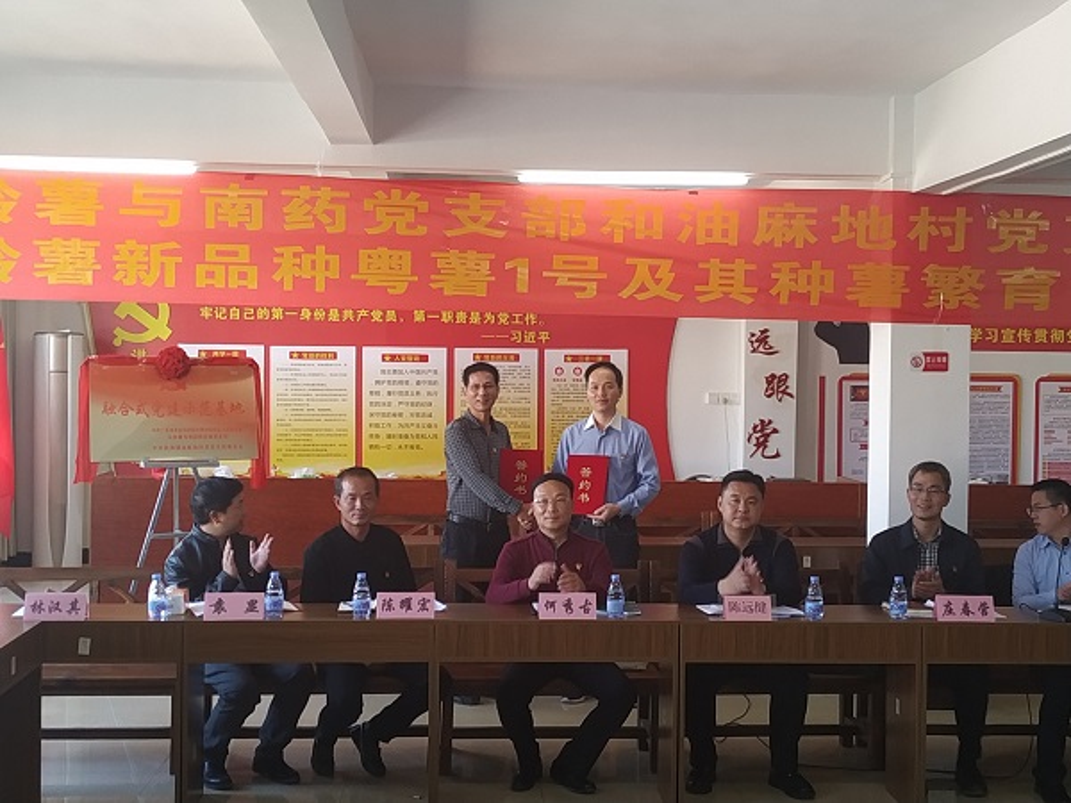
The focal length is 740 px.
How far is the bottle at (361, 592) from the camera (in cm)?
265.0
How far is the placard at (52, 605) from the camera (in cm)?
258.5
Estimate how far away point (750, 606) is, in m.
2.66
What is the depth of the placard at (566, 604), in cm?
263.7
